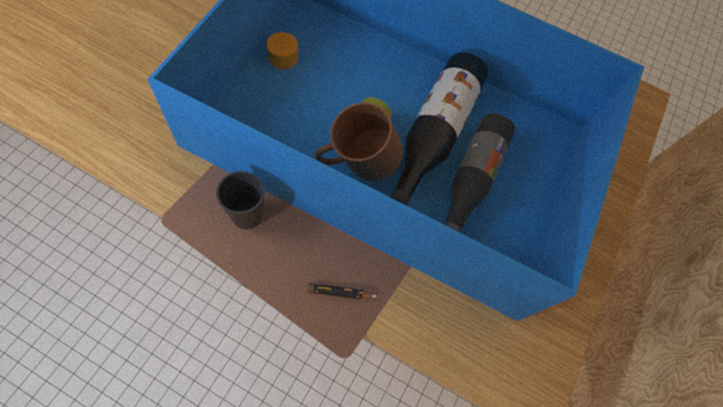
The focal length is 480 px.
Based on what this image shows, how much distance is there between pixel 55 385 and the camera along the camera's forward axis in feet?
3.814

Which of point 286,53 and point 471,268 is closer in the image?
point 471,268

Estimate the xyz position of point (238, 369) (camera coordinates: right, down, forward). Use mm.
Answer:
(-314, 424, 1223)

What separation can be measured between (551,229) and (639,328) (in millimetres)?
231

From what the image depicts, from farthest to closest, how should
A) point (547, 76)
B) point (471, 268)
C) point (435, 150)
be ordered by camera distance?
point (547, 76) → point (435, 150) → point (471, 268)

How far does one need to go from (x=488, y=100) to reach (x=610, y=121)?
0.215 meters

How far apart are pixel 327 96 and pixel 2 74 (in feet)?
1.761

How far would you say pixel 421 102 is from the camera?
86.4cm

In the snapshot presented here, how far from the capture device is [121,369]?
3.916ft

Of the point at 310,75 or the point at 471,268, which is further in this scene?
the point at 310,75

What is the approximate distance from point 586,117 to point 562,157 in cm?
8.8

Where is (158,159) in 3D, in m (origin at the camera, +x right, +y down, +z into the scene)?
(-0.324, -0.070, 0.764)

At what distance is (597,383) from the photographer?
828 mm

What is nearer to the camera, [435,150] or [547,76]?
[435,150]

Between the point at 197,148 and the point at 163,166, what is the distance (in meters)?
0.066

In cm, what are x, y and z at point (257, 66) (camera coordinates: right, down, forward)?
(-18.5, -24.4, 85.6)

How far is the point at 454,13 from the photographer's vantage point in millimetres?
807

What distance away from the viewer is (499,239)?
772 millimetres

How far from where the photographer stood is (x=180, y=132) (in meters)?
0.723

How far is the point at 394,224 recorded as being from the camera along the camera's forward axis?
25.26 inches

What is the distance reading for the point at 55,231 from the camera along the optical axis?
1.313 meters

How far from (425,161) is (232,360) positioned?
0.798 meters

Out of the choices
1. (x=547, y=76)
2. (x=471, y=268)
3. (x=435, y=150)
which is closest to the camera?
(x=471, y=268)
